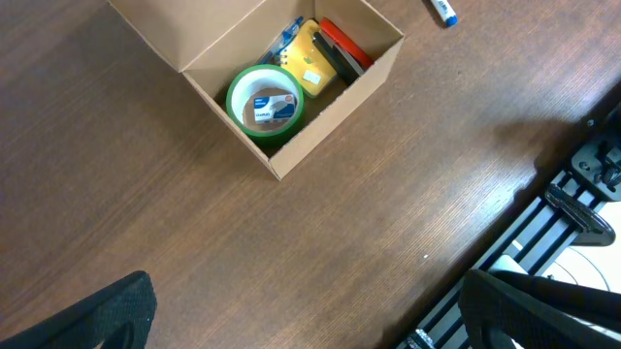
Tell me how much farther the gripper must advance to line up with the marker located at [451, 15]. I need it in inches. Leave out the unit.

15.6

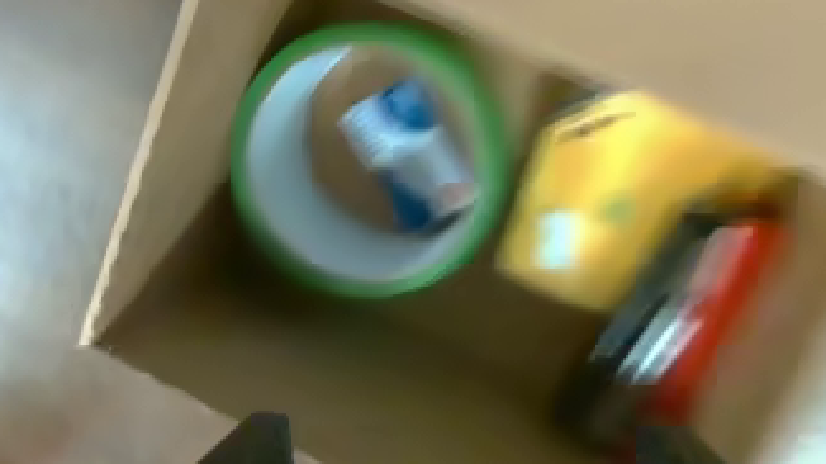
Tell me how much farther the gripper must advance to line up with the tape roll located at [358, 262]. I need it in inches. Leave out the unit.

6.8

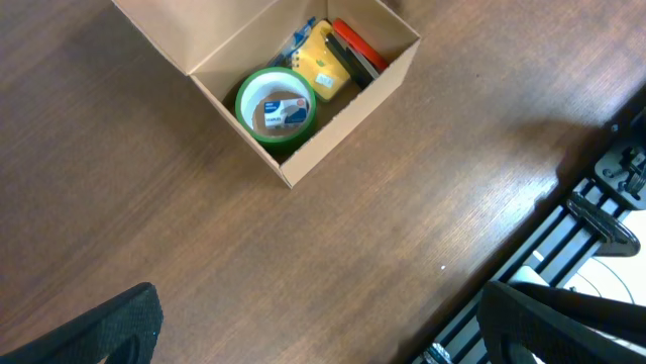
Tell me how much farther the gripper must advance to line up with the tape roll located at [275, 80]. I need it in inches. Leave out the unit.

12.8

